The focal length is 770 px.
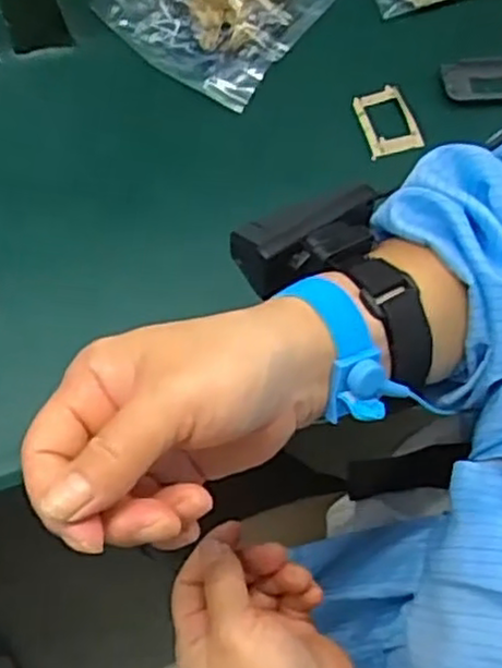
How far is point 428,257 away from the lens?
0.350 metres

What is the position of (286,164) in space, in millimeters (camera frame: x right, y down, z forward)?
(26, -126, 571)

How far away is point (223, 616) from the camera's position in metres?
0.383

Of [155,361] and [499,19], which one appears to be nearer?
[155,361]

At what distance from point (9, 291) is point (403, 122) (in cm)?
30.8

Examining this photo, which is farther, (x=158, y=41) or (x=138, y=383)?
(x=158, y=41)

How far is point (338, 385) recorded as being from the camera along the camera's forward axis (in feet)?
1.059

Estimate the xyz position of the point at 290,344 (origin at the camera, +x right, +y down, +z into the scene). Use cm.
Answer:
(1.6, 0.4, 30.3)

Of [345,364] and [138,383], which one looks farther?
[345,364]

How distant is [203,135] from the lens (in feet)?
1.887

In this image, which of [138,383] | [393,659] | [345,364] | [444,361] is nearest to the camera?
[138,383]

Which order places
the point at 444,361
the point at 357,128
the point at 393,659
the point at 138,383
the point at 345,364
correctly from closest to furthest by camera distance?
the point at 138,383 < the point at 345,364 < the point at 444,361 < the point at 393,659 < the point at 357,128

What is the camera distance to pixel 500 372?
1.155ft

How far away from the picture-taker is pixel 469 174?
361 millimetres

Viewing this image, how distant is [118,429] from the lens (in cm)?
27.4

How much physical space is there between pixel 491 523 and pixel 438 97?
383 millimetres

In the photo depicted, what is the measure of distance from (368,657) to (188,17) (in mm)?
477

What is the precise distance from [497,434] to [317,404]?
0.280 feet

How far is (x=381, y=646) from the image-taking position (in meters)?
0.500

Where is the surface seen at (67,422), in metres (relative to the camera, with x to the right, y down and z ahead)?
(-0.069, 0.033, 0.293)

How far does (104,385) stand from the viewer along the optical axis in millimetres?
298

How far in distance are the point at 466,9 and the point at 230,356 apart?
1.527 ft

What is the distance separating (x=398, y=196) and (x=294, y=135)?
23.4 centimetres
